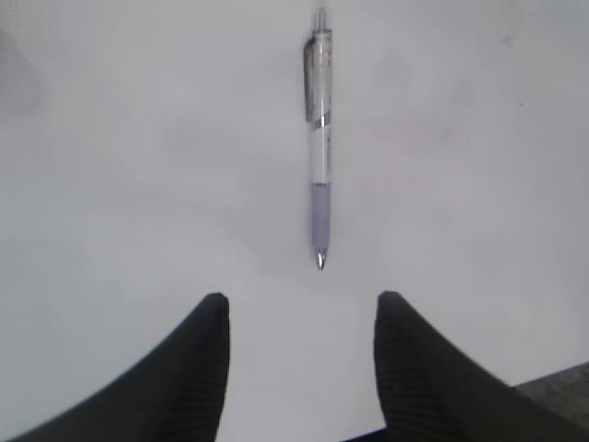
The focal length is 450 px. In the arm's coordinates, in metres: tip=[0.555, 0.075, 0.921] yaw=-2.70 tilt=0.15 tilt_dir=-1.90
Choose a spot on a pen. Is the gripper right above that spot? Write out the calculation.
Pen: at (319, 148)
Where the gripper would land: (272, 191)
Offset right in the image ~ 0.027 m
Offset up in the image ~ 0.027 m
Image right, in the arm's axes = (cos(yaw), sin(yaw)) = (cos(-2.70), sin(-2.70)) = (-0.904, -0.427)
Image up, in the arm's axes = (-sin(yaw), cos(yaw)) = (0.427, -0.904)
Move = offset right * image right + offset up * image up = 0.027 * (-0.904, -0.427) + 0.027 * (0.427, -0.904) = (-0.013, -0.036) m
New position = tip + move = (0.555, 0.075) + (-0.013, -0.036) = (0.542, 0.039) m
Distance to move = sqrt((-0.013)**2 + (-0.036)**2) = 0.038 m
Lined up (within 0.02 m)? 0.038 >= 0.02, so no
